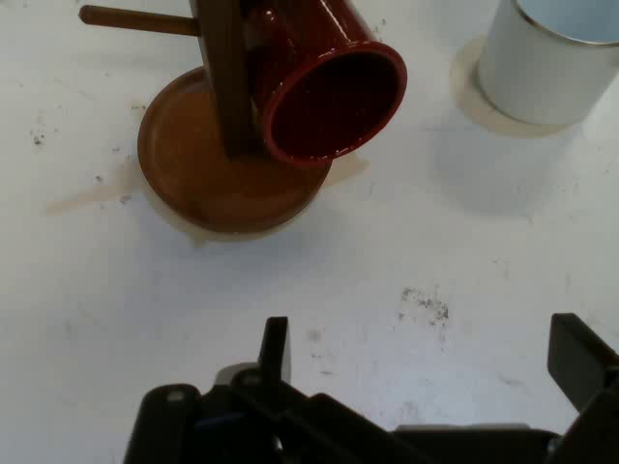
### depth from camera for the spot at [60, 268]
I need it in meters.
0.419

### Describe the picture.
A red mug hangs on a brown wooden stand beside a white mug on a scuffed white surface, with black gripper fingers at the bottom.

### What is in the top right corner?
It is a white mug, partly cut off by the edge of the picture.

### How far would I have to move to get from the red mug at [328, 88] to the spot at [375, 210] in a straight line, in meters?
0.096

### The red mug at [328, 88] — depth, in meters?
0.430

### What's the camera's distance to the spot at [1, 275], in meters?
0.417

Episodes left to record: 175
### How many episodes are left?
175 episodes

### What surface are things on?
They are on a white surface with dark scuffs and marks.

